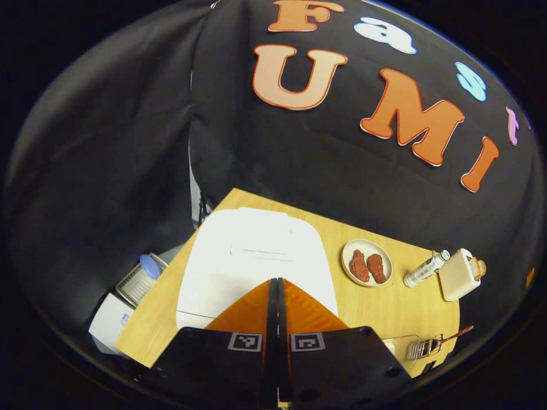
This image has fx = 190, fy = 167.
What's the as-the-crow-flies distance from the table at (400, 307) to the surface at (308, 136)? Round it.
approx. 29 in
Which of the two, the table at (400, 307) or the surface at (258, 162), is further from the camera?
the surface at (258, 162)
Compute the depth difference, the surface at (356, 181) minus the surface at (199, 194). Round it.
approx. -16 in
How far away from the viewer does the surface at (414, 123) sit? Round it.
approx. 16 in
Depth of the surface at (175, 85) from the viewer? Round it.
approx. 19 in
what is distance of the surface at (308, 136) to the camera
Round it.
approx. 24 in
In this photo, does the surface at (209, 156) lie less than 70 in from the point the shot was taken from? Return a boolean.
true
